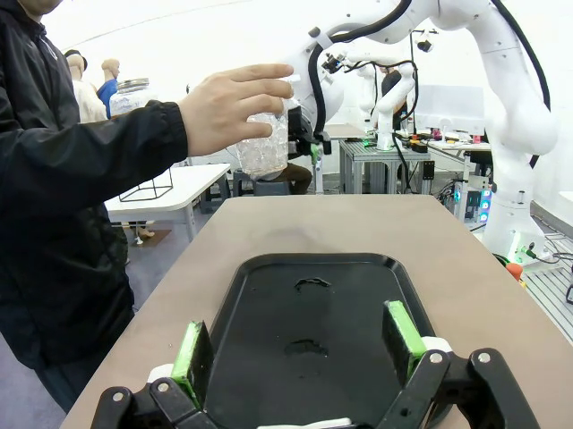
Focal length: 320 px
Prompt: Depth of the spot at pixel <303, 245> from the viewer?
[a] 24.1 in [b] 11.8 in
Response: [a]

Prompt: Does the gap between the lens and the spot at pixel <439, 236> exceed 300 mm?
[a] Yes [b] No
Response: [a]

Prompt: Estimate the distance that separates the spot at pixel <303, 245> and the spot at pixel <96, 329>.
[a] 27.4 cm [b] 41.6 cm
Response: [b]

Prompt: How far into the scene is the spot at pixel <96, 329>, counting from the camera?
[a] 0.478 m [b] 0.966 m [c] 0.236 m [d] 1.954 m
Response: [a]

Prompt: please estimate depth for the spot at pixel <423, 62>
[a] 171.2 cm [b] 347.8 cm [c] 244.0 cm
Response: [b]

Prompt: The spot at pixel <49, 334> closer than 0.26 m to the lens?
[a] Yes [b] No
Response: [b]

